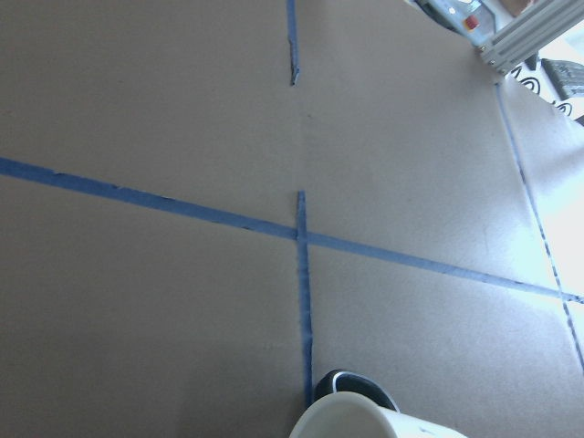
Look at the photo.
I want to know how far pixel (569, 176) is from the camera. No need to be exact.
=> About 71 centimetres
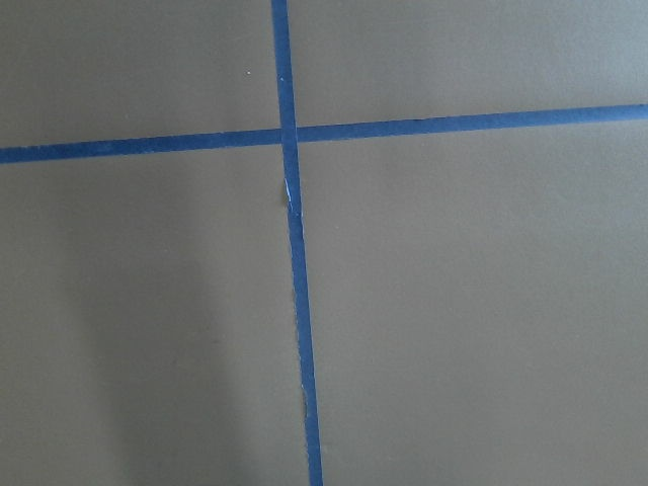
I want to know how far pixel (226, 135) is from the camera. No need to be exact.
=> About 29 centimetres
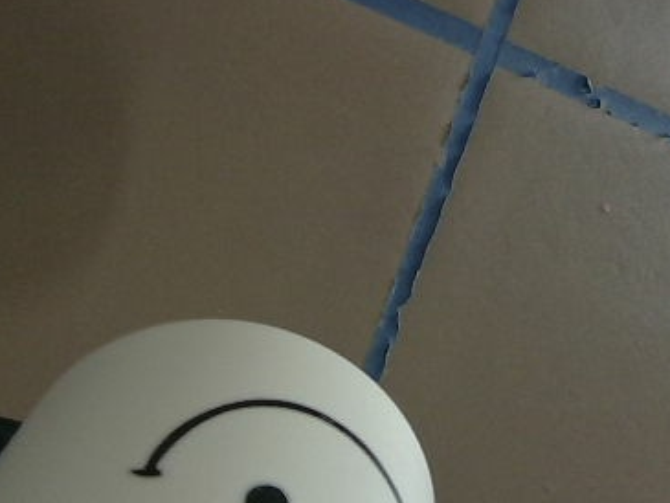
I want to know how far pixel (274, 241) is from the camera. No need to be exact.
=> About 29 centimetres
